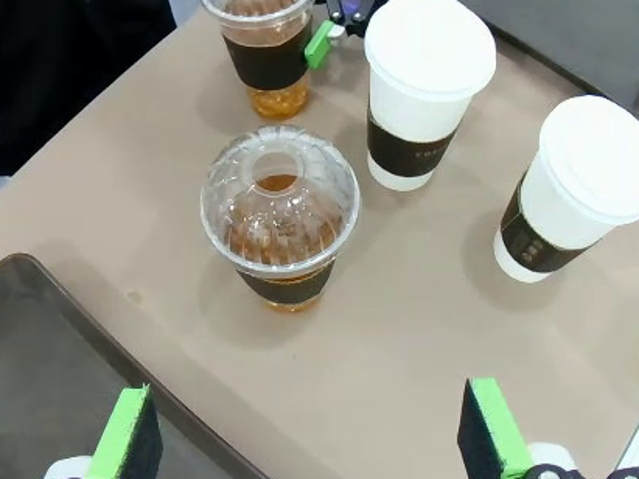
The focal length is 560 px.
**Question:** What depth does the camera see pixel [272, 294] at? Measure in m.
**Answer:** 0.388 m

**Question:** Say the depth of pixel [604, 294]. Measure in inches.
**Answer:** 18.1 in

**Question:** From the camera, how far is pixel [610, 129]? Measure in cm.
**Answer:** 33.1 cm

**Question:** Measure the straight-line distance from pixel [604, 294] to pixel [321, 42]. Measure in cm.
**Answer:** 33.2 cm

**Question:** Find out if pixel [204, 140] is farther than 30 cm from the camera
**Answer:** yes

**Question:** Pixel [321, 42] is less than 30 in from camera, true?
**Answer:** yes

